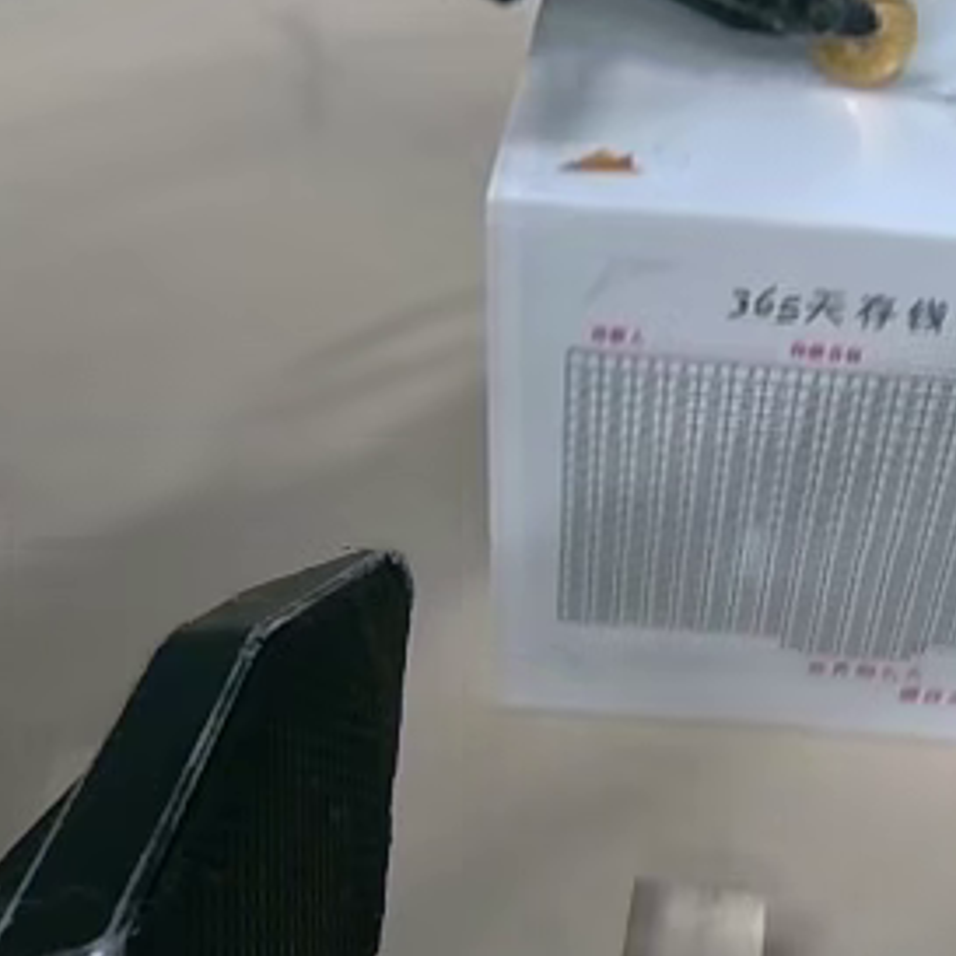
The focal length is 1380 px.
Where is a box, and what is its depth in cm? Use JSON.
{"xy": [877, 379], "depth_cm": 28.1}
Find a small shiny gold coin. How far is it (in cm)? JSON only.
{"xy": [870, 57], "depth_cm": 30.4}
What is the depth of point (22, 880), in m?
0.063
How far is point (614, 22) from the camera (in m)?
0.318
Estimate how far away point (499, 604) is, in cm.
32.5
